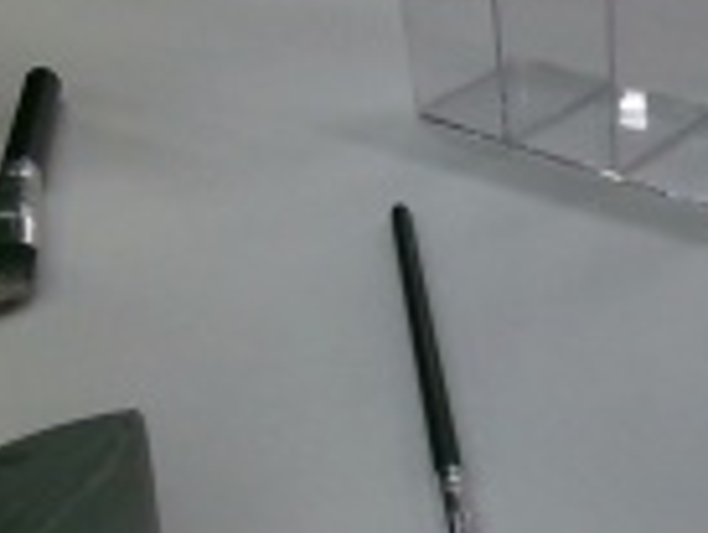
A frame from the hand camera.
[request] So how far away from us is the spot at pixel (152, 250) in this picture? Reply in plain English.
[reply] The spot at pixel (152, 250) has a depth from the camera of 32.4 centimetres.
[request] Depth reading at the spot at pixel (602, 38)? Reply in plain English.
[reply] The distance between the lens and the spot at pixel (602, 38) is 29.9 centimetres.
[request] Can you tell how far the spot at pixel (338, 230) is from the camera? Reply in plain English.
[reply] The spot at pixel (338, 230) is at a depth of 32.0 centimetres.
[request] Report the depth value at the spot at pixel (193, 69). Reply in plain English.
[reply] The distance from the camera to the spot at pixel (193, 69) is 43.7 centimetres.
